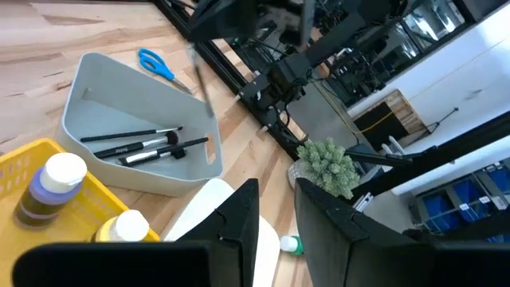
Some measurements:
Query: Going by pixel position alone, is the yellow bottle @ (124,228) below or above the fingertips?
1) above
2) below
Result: 2
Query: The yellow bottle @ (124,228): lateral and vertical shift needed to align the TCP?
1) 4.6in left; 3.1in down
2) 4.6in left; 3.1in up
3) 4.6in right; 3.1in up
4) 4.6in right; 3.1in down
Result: 1
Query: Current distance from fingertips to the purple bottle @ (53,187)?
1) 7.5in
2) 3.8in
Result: 1
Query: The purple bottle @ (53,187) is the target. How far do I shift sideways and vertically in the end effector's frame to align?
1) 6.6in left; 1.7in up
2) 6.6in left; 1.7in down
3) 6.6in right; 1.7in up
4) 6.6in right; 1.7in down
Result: 2
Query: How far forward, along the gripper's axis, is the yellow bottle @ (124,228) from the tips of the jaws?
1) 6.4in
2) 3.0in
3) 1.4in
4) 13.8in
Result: 2
